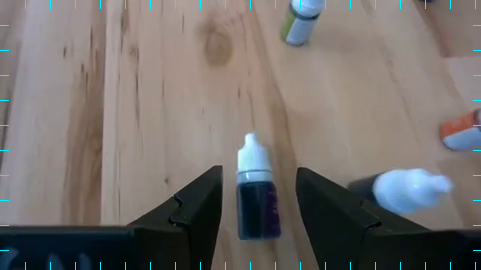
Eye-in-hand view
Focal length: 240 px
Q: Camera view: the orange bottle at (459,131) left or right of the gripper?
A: To line up with the orange bottle at (459,131), the gripper must shift right.
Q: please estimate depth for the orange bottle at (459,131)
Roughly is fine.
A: The camera is separated from the orange bottle at (459,131) by 13 cm.
